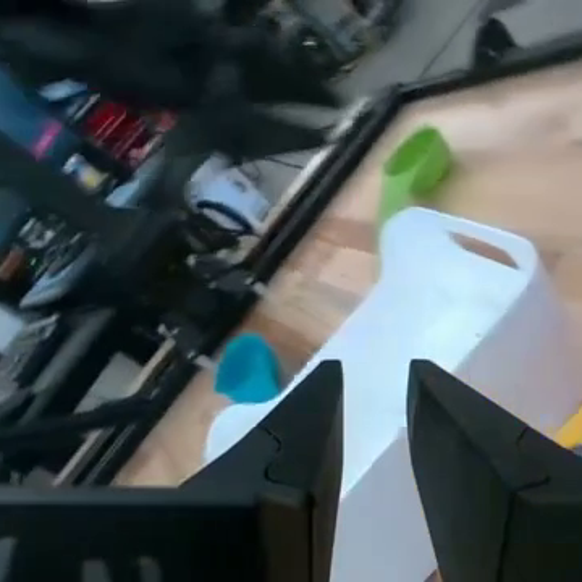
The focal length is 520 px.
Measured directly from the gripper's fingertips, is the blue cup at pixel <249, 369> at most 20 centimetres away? No.
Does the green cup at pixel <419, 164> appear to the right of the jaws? Yes.
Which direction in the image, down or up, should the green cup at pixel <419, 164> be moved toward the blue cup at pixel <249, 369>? Down.
